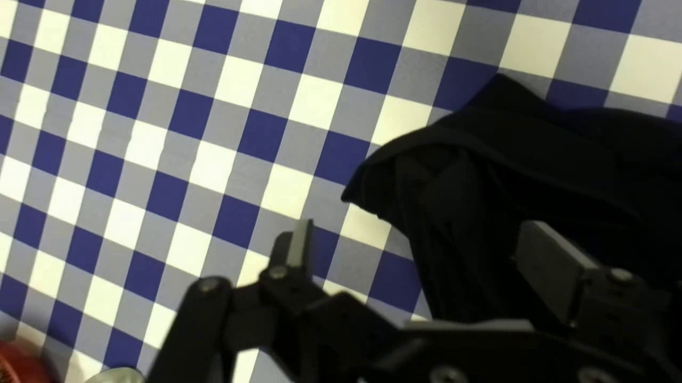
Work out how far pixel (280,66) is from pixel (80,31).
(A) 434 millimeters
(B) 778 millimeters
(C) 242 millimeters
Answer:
C
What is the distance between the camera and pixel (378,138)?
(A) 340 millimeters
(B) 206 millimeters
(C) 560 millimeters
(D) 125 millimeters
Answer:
A
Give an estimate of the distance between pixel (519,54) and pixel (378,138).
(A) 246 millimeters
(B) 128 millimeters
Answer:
B
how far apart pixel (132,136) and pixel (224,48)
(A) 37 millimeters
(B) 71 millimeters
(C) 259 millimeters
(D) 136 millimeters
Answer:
D
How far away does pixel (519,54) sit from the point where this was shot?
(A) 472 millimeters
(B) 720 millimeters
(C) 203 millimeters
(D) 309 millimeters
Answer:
D
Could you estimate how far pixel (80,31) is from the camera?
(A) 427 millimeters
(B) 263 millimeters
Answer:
A
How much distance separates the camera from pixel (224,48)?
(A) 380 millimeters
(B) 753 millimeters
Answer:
A
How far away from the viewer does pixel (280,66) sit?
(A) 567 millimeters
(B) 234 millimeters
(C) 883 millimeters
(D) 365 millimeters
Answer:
D
